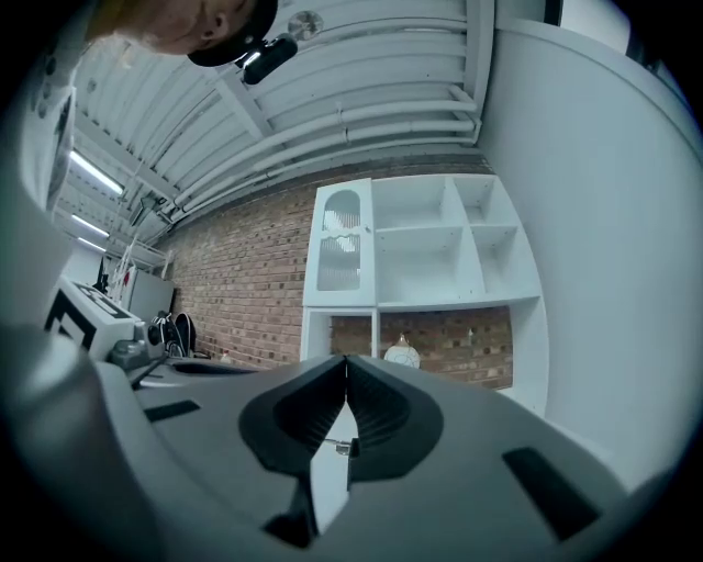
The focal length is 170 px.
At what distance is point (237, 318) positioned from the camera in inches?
44.52

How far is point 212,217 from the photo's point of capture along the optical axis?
5.679 ft

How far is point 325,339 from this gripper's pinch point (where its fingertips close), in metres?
0.738

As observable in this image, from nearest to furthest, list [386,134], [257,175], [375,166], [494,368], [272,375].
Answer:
[272,375] < [494,368] < [386,134] < [375,166] < [257,175]

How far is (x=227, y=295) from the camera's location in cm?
123.2

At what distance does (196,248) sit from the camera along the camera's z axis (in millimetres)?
1635

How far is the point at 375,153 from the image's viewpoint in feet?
4.110

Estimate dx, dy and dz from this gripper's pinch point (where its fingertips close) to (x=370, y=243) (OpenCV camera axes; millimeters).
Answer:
(91, -185, 564)

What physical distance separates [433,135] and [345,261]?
129.7 centimetres

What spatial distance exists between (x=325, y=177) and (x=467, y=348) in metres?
1.646

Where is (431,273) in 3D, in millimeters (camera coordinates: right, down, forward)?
(425, -7, 821)

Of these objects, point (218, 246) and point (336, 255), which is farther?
point (218, 246)

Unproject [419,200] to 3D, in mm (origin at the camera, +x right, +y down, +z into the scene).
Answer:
(399, -435, 875)

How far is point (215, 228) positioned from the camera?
161.1 centimetres

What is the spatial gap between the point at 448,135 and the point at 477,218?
798mm

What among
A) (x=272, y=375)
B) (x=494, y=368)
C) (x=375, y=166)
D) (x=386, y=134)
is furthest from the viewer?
(x=375, y=166)

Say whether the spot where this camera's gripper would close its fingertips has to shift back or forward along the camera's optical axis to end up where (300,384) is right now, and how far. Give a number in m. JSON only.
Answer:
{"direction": "back", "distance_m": 0.041}

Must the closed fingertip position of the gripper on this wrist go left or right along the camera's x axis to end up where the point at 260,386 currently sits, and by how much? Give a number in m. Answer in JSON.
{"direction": "left", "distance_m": 0.030}

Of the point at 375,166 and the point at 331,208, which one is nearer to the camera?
the point at 331,208

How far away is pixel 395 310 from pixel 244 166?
185.3cm

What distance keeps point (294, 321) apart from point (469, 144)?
6.627ft

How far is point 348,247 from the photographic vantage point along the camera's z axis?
701 millimetres

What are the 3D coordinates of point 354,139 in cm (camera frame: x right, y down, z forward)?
(3.1, -104.5, 107.1)

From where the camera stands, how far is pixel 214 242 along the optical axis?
152.9 centimetres

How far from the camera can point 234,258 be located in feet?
4.399

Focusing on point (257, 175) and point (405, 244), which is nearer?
point (405, 244)

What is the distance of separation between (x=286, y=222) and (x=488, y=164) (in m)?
1.809
